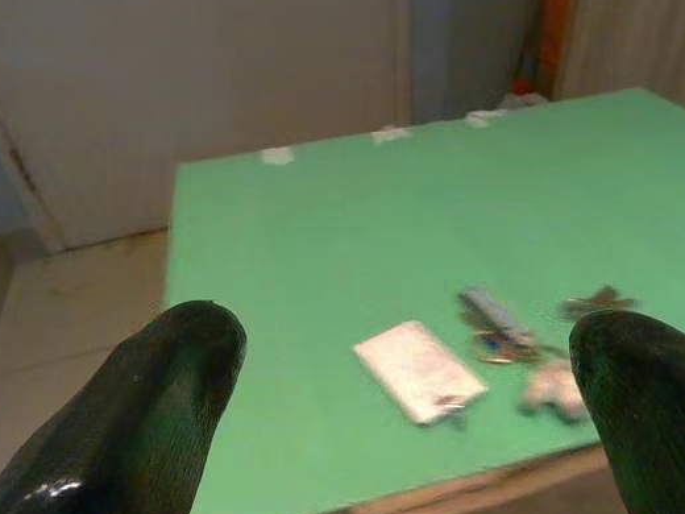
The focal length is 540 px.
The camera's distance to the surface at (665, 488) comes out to 71 mm.
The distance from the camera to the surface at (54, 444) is 61 mm.
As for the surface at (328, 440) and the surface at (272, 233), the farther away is the surface at (272, 233).
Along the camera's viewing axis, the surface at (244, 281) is 447 mm out.
